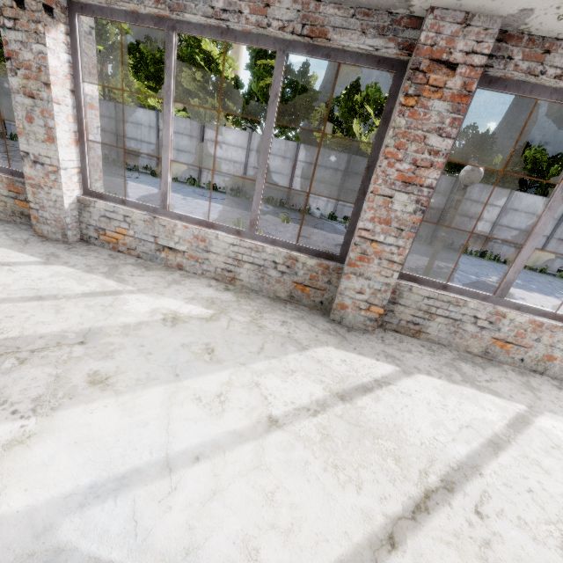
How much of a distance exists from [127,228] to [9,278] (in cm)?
143

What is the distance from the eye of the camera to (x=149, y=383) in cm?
223

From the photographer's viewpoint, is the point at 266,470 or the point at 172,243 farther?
the point at 172,243

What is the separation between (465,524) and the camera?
5.78 ft

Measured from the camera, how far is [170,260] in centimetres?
410

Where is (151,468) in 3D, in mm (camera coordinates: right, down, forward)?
(-777, 1119, 1686)

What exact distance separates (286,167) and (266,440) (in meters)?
17.2

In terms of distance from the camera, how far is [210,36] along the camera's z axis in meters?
3.07

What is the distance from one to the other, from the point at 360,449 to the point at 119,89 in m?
27.7

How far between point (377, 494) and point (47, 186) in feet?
16.7

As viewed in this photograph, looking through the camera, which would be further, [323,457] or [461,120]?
[461,120]

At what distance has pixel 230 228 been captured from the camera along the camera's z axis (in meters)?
3.84

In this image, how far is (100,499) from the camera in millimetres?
1501

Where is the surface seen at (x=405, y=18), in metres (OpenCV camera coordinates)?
(1.15, -2.43, 2.59)

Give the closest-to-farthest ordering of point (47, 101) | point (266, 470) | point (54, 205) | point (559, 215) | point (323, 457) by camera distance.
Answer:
point (266, 470)
point (323, 457)
point (47, 101)
point (54, 205)
point (559, 215)

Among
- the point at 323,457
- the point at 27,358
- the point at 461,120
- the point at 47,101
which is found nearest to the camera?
the point at 323,457

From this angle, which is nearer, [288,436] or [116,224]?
[288,436]

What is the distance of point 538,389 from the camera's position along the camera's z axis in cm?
326

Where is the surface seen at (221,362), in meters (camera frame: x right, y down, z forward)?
(-0.56, 0.75, 2.60)

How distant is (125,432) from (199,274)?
2.49m

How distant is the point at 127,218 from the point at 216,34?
8.19ft

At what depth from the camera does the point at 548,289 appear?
12.5 meters

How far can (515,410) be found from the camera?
2840 mm
